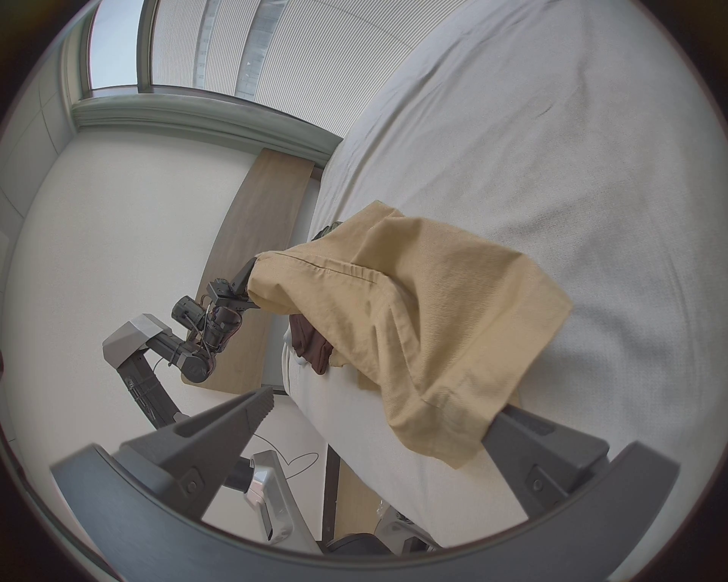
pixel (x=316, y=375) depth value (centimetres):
49
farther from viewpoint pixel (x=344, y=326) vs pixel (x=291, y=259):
pixel (x=291, y=259)
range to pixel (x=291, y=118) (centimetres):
92
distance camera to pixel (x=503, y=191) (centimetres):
16
